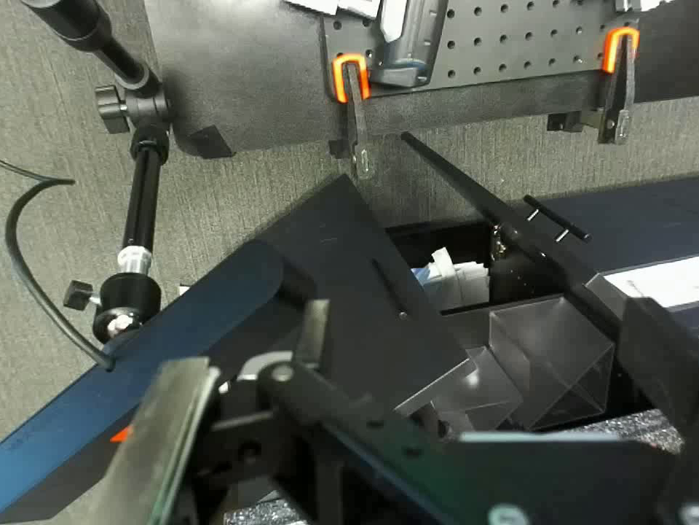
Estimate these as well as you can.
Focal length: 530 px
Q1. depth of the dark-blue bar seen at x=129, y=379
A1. I'd say 23.2 cm.

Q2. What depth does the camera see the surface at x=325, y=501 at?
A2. That's 9.8 cm.

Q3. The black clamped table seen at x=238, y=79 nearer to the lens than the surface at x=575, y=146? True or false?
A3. true

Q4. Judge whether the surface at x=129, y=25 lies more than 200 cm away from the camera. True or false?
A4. false

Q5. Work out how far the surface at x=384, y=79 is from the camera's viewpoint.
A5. That's 46.7 cm.

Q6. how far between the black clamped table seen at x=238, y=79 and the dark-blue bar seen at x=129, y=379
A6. It comes to 32.2 cm.

